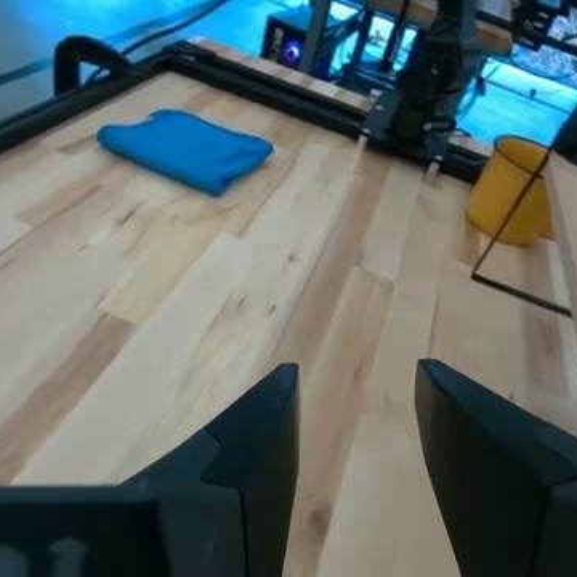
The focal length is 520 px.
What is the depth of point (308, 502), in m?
0.323
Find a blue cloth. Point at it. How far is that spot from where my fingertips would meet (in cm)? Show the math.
Where the fingertips would meet: pixel (356, 384), depth ~ 11.0 cm
Blue cloth: pixel (180, 145), depth ~ 58.1 cm
Ahead = object depth - fingertip depth = 58.1 - 11.0 = 47.1 cm
Right of the fingertips ~ -15.3 cm
Down from the fingertips ~ -18.6 cm
Straight-line distance = sqrt(ahead**2 + right**2 + down**2) = sqrt(47.1**2 + (-15.3)**2 + (-18.6)**2) = 52.9 cm
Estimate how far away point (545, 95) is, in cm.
377.1
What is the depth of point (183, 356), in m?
0.381
